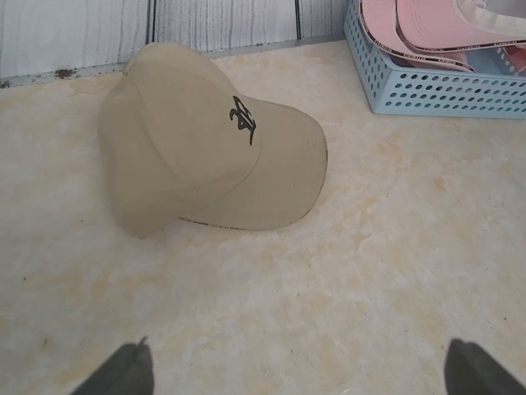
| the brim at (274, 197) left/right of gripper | left |
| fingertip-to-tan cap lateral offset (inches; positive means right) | -2.6 |
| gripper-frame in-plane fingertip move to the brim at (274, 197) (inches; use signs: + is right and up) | -0.6, -5.1 |
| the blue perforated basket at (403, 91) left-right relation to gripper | right |
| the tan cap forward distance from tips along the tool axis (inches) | 8.7 |
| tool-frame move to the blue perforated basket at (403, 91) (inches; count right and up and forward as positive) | 5.8, -2.4, 14.9 |
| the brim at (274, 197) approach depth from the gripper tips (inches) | 10.1 |
